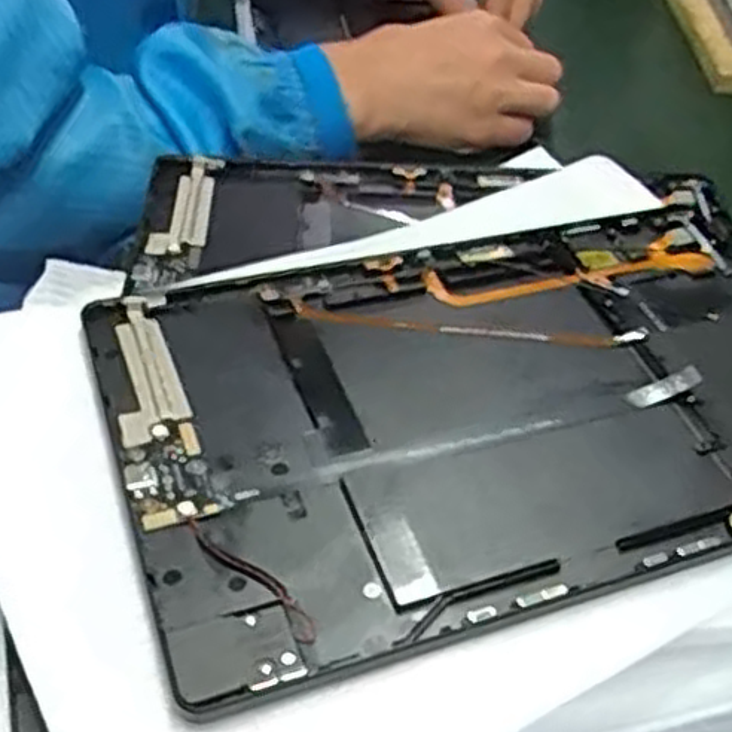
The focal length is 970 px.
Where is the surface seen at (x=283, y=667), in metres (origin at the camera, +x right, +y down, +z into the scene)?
(-0.020, 0.073, 0.233)

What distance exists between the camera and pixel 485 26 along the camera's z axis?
53.7 centimetres

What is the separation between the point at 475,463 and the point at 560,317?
0.253 feet

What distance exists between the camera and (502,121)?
1.833 feet

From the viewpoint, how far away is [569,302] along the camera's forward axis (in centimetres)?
34.0

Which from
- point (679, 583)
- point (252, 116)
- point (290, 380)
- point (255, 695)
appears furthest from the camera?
point (252, 116)

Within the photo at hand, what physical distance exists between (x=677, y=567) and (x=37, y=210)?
348 millimetres

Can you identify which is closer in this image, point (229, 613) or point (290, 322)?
point (229, 613)

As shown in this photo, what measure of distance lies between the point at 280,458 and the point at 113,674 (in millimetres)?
76

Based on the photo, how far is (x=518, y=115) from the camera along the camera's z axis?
0.556 m

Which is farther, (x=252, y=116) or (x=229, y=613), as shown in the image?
(x=252, y=116)

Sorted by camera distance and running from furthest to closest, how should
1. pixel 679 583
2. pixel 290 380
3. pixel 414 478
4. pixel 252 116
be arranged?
1. pixel 252 116
2. pixel 290 380
3. pixel 414 478
4. pixel 679 583

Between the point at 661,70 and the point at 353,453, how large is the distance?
48.7 centimetres

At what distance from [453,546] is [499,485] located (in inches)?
1.06

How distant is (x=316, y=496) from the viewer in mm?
274

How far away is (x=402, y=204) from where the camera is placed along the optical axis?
397 millimetres

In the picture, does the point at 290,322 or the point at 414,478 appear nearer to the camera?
the point at 414,478

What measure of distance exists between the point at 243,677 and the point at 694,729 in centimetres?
12.7

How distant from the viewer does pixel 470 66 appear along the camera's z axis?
52.4 cm

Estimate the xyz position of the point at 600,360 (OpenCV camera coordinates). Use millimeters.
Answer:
(78, -2, 318)

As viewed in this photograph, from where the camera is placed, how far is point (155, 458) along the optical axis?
283 millimetres

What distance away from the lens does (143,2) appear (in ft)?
1.895

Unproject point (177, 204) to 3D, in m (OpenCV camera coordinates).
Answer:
(-0.071, -0.061, 0.390)
